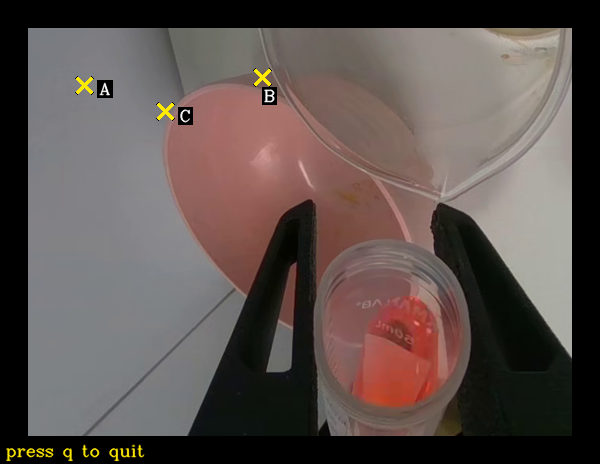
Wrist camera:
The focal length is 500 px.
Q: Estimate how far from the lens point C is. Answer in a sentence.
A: Along the camera's viewing axis, point C is 33.9 cm out.
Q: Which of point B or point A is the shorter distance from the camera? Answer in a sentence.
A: Looking at point B and point A, the camera sits closer to point B.
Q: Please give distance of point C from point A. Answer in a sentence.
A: The direct distance between point C and point A works out to 6.1 cm.
